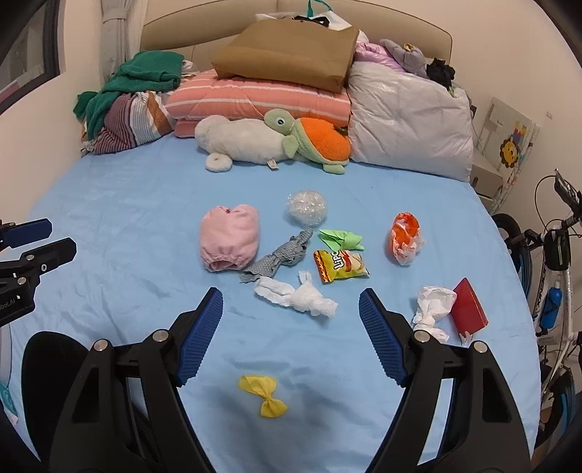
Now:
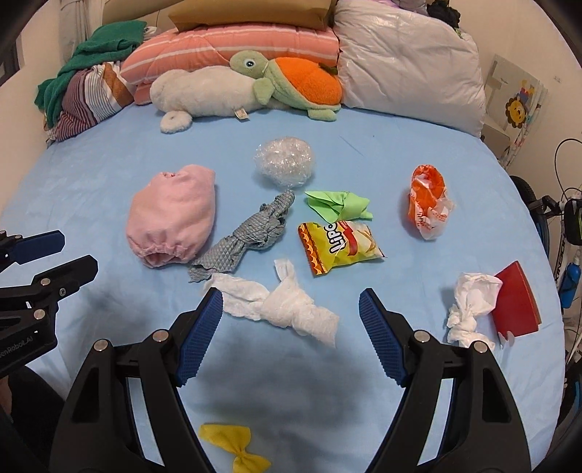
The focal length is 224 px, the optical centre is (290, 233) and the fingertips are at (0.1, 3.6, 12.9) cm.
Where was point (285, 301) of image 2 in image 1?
[305, 294]
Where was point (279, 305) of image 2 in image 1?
[302, 296]
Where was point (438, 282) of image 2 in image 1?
[408, 293]
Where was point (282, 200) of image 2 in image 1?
[304, 234]
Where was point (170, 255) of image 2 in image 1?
[231, 263]
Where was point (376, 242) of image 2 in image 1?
[364, 264]
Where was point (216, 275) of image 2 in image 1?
[263, 277]
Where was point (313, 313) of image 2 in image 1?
[322, 300]
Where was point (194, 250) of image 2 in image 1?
[247, 261]
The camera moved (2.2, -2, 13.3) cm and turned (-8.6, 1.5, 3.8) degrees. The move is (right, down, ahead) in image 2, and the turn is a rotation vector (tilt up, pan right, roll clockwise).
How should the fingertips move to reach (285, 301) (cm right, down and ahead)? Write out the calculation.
Same point in image 1: (305, 294)
Lens distortion: small
Corrected for the turn = (305, 294) rotated by (8.6, -1.5, -3.8) degrees = (302, 258)
Shift in y = 258 - 301 = -43 px
Pixels from centre = 258 - 233 = 25 px
Depth = (focal length * move down - pixels from centre * move ahead) / shift = (224 * (-2) - 25 * 13.3) / (-43) = (-448 - 332.5) / (-43) = -780.5 / (-43) = 18.2 cm
Right of the camera = (x - centre x) * depth / focal length = (285 - 290) * 18.2 / 224 = -0.4 cm
Down from the camera = (y - centre y) * depth / focal length = (301 - 233) * 18.2 / 224 = 5.5 cm
Offset = (right, down, depth) - fingertips = (-0.4, 5.5, 18.2) - (0.1, 3.6, 12.9) = (-0.5, 1.9, 5.3) cm
Would closing now pinch that exact spot? no
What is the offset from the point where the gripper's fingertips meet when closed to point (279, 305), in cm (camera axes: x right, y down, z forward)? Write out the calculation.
Same point in image 1: (302, 296)
Lens distortion: small
Corrected for the turn = (302, 296) rotated by (8.6, -1.5, -3.8) degrees = (299, 260)
Shift in y = 260 - 305 = -45 px
Pixels from centre = 260 - 233 = 27 px
Depth = (focal length * move down - pixels from centre * move ahead) / shift = (224 * (-2) - 27 * 13.3) / (-45) = (-448 - 359.1) / (-45) = -807.1 / (-45) = 17.9 cm
Right of the camera = (x - centre x) * depth / focal length = (279 - 290) * 17.9 / 224 = -0.9 cm
Down from the camera = (y - centre y) * depth / focal length = (305 - 233) * 17.9 / 224 = 5.8 cm
Offset = (right, down, depth) - fingertips = (-0.9, 5.8, 17.9) - (0.1, 3.6, 12.9) = (-1.0, 2.2, 5.0) cm
Would closing now pinch that exact spot? no
